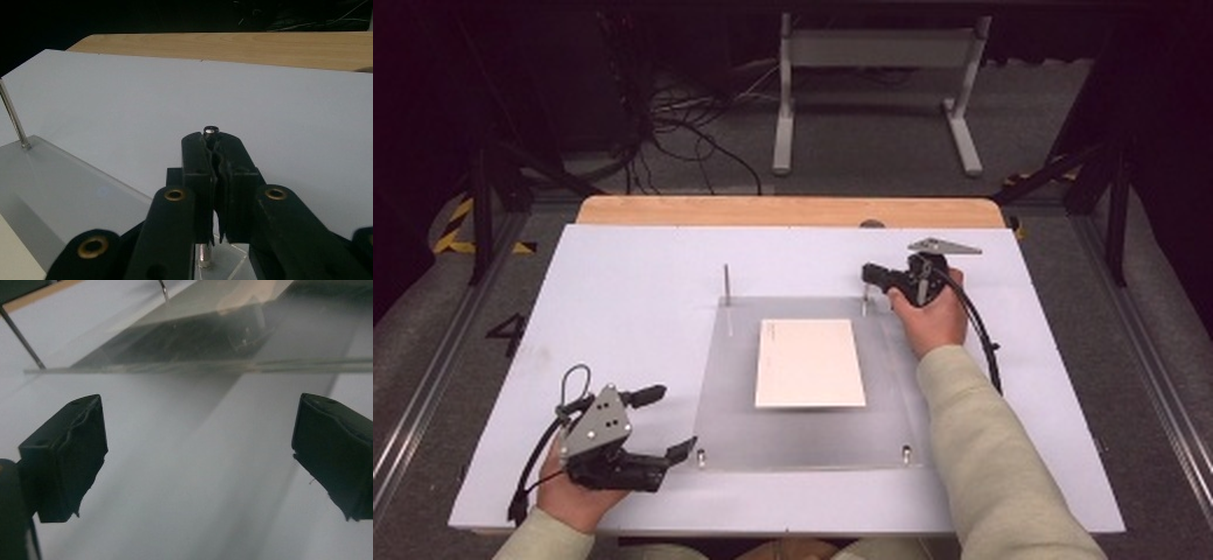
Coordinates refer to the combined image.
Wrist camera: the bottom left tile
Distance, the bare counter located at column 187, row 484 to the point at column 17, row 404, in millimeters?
178 mm
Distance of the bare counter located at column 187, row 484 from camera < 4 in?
No
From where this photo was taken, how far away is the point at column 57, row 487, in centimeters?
7.2 cm
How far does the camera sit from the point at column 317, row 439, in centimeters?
9.0 cm
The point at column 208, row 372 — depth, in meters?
0.248 m
